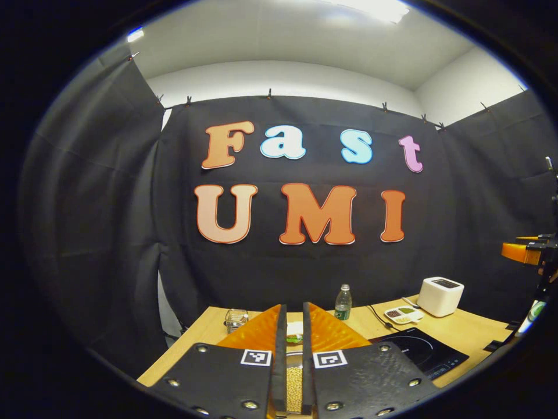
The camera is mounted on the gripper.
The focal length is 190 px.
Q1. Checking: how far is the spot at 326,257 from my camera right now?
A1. Estimated at 79.4 cm.

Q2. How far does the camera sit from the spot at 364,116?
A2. That's 84.1 cm.

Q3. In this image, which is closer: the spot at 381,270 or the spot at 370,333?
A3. Should be the spot at 370,333.

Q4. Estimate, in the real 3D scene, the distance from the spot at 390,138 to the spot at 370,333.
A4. The distance is about 107.1 cm.

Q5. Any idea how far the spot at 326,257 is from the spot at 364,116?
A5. About 89.4 cm, straight-line.

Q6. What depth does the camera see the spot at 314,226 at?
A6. Depth: 80.5 cm.

